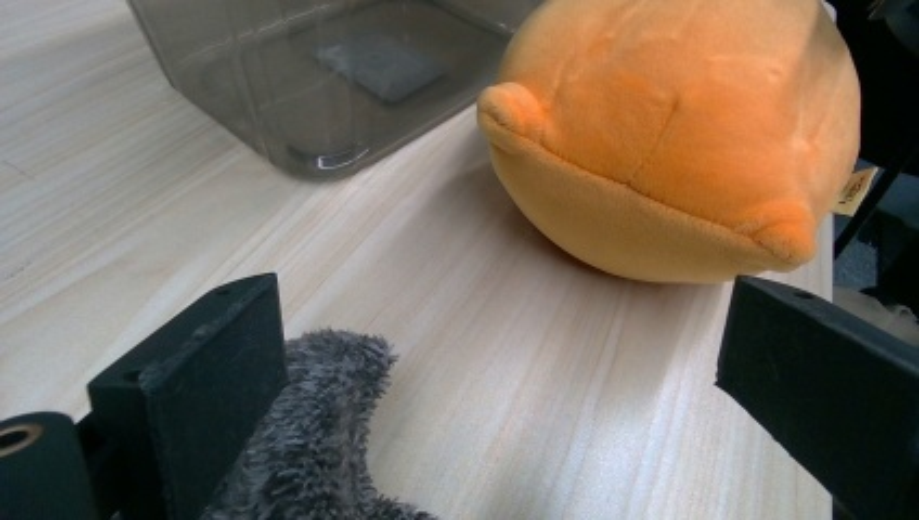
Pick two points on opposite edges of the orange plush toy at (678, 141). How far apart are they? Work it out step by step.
Real size ≈ 11.7 cm
Edges: (488, 141), (857, 141)
Size in the image = 857 - 488 = 369 px
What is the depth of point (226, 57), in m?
0.181
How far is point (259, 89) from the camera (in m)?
0.180
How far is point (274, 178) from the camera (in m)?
0.210
